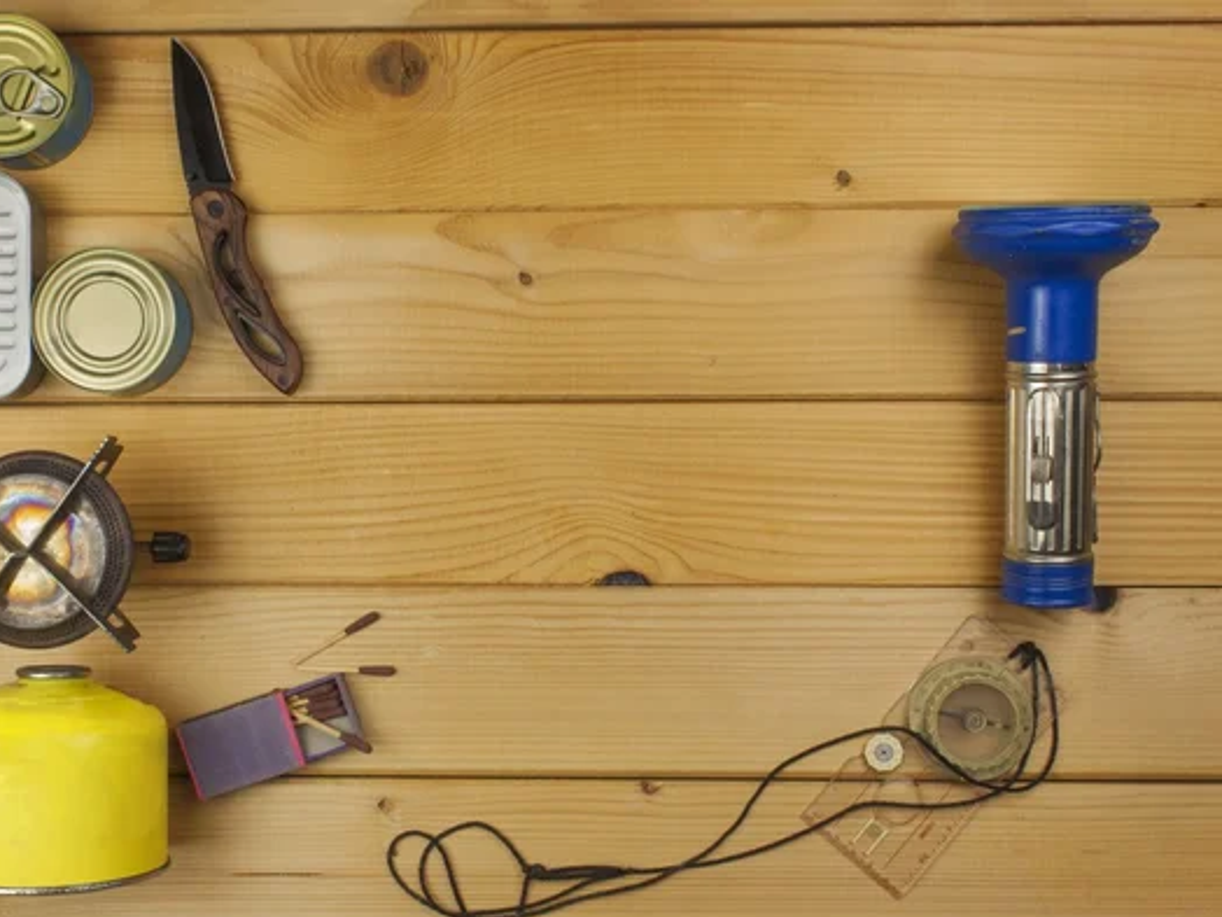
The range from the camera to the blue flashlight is 1.15 meters.
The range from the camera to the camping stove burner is 1.14 meters.
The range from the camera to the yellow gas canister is 1.12 meters.
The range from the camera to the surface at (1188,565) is 1.20 meters.
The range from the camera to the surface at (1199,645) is 1.20 meters.
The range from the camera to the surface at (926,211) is 1.20 meters.
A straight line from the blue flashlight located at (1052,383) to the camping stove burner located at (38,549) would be 0.48 meters long.
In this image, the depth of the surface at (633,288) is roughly 1.21 meters.
